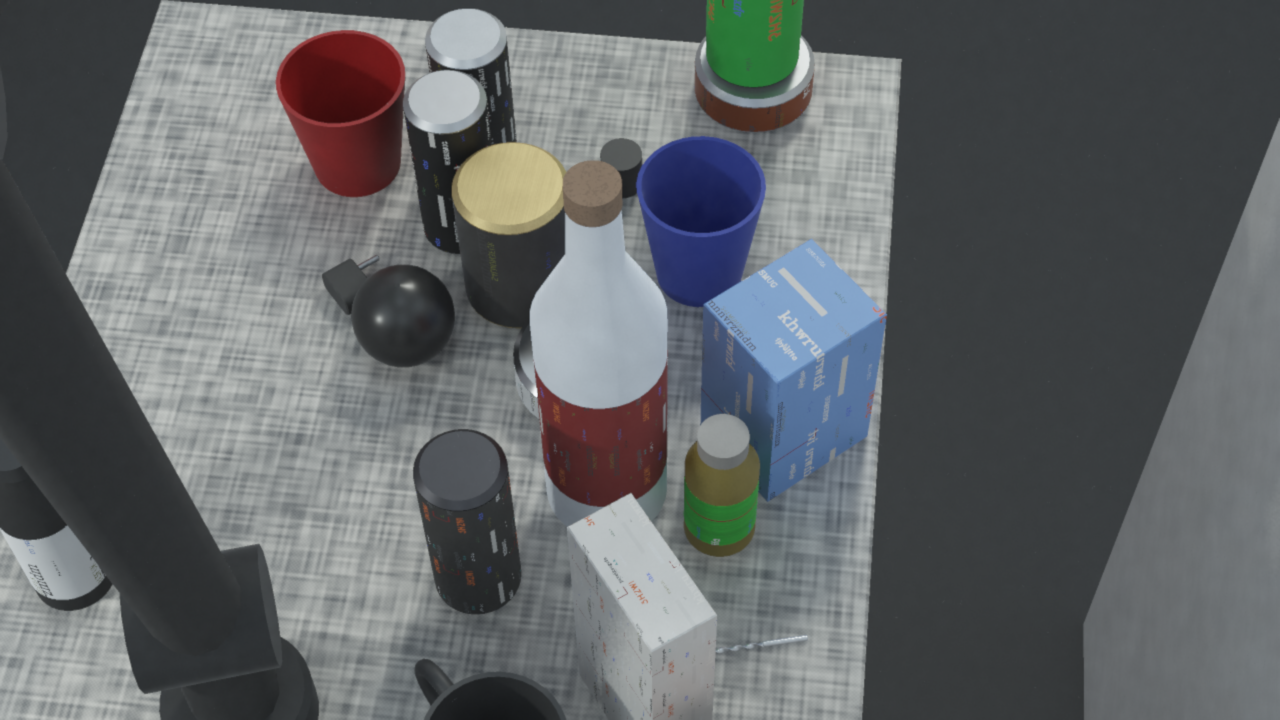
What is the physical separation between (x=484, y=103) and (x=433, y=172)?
0.058 metres

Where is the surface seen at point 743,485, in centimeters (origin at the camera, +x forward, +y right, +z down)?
(115.7, 6.0, 7.3)

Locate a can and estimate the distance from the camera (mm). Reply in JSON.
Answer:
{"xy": [509, 227], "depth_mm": 1226}

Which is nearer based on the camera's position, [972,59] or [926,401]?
[926,401]

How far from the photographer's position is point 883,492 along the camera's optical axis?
7.396 feet

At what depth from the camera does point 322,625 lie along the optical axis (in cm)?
119.5

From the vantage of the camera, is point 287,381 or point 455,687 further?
point 287,381

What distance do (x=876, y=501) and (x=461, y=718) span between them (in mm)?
1190

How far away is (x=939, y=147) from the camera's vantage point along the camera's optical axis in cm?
253.9

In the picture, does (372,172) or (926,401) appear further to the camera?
(926,401)

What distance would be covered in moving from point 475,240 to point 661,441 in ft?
0.603

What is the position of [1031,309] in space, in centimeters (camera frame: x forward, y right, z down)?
(239.5, 47.3, -6.1)

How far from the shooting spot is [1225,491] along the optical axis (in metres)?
1.533

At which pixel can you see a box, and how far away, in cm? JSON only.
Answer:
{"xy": [793, 363], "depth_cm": 113.4}

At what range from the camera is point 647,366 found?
42.79 inches

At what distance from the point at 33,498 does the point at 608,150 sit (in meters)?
0.463

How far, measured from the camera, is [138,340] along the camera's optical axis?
131.4 cm

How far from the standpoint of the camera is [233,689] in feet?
3.528

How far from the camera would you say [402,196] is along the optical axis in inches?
54.32
